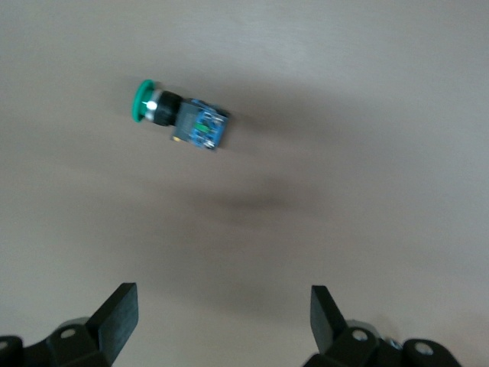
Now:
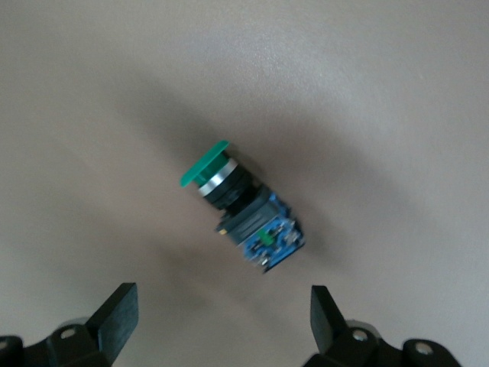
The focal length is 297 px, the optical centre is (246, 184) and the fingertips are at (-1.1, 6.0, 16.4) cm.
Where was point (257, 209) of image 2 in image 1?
[186, 111]
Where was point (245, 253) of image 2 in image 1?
[196, 144]
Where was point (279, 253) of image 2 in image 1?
[217, 134]
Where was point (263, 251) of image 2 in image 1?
[206, 137]
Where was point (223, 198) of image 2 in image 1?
[163, 115]
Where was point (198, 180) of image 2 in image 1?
[142, 112]
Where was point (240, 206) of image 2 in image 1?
[175, 115]
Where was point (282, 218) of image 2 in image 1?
[204, 109]
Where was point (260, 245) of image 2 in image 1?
[202, 133]
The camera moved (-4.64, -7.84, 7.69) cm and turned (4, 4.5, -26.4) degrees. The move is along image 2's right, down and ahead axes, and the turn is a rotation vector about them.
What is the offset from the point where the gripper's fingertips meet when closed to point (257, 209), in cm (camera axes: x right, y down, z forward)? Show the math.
Match in image 1: (186, 111)
Lens distortion: small
Corrected for the turn = (186, 111) rotated by (-4, -4.5, 26.4) degrees = (198, 107)
Disparity in y = 107 − 209 = -102 px
Pixels from centre = 107 − 184 = -77 px
Depth = (focal length × move down − pixels from centre × move ahead) ÷ disparity = (297 × (-7.84) − (-77) × 7.69) ÷ (-102) = (-2328.48 − (-592.13)) ÷ (-102) = -1736.35 ÷ (-102) = 17.0 cm
Right of the camera = (x − centre x) × depth ÷ focal length = (257 − 246) × 17.0 ÷ 297 = 0.6 cm
Down from the camera = (y − centre y) × depth ÷ focal length = (209 − 184) × 17.0 ÷ 297 = 1.4 cm
Offset = (right, down, depth) − fingertips = (0.6, 1.4, 17.0) − (-1.1, 6.0, 16.4) = (1.7, -4.6, 0.6) cm
If I closed now, would that point be between the fingertips? no
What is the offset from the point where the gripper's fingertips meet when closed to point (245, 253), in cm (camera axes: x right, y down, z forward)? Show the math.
Match in image 1: (196, 144)
Lens distortion: small
Corrected for the turn = (196, 144) rotated by (-4, -4.5, 26.4) degrees = (192, 140)
Disparity in y = 140 − 253 = -113 px
Pixels from centre = 140 − 184 = -44 px
Depth = (focal length × move down − pixels from centre × move ahead) ÷ disparity = (297 × (-7.84) − (-44) × 7.69) ÷ (-113) = (-2328.48 − (-338.36)) ÷ (-113) = -1990.12 ÷ (-113) = 17.6 cm
Right of the camera = (x − centre x) × depth ÷ focal length = (245 − 246) × 17.6 ÷ 297 = -0.1 cm
Down from the camera = (y − centre y) × depth ÷ focal length = (253 − 184) × 17.6 ÷ 297 = 4.1 cm
Offset = (right, down, depth) − fingertips = (-0.1, 4.1, 17.6) − (-1.1, 6.0, 16.4) = (1.0, -1.9, 1.2) cm
If I closed now, would that point be between the fingertips? maybe
